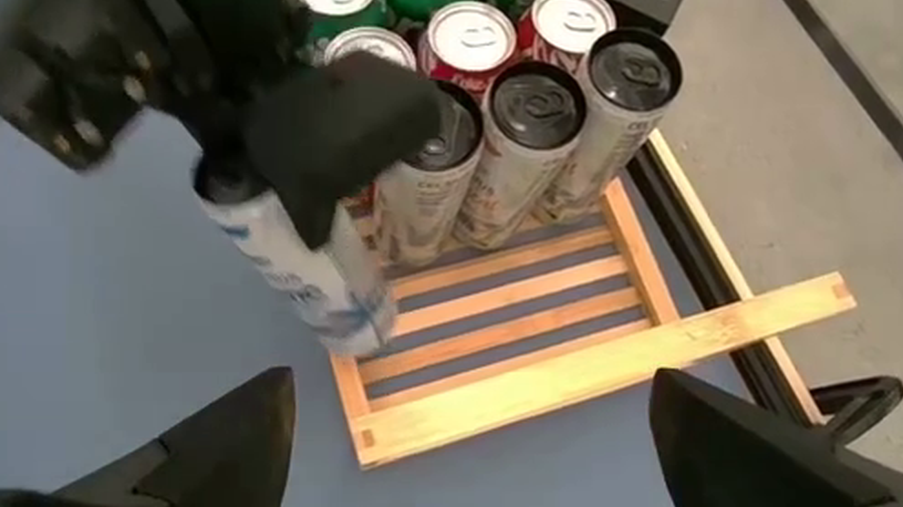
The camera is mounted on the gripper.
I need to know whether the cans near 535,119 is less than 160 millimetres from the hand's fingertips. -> no
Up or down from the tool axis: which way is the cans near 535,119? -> up
